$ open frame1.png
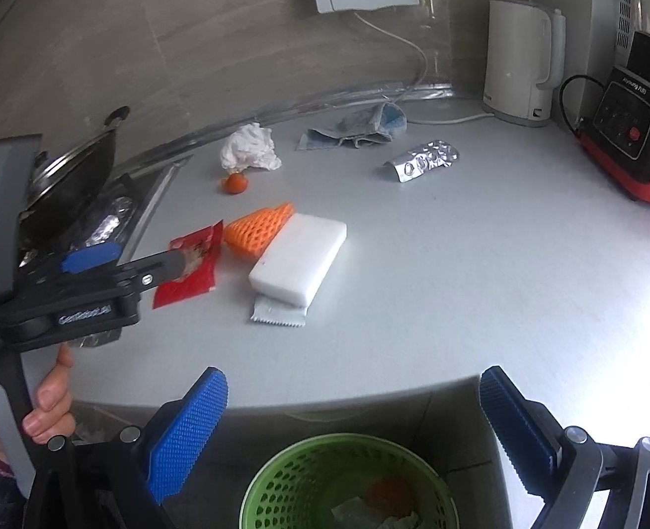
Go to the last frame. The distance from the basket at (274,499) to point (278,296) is 12.3 inches.
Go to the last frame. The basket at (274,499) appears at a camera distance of 13.3 inches.
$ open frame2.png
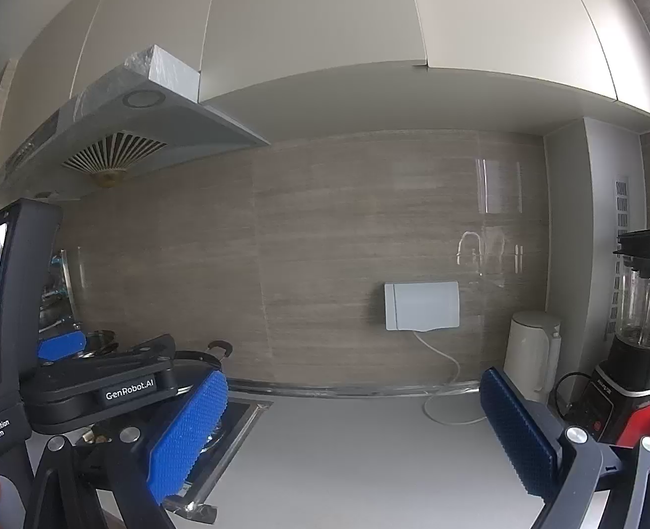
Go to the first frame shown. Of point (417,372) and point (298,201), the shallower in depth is point (417,372).
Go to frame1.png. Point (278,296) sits 10.7 inches from the camera.
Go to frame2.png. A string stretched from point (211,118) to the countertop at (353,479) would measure 29.9 inches.
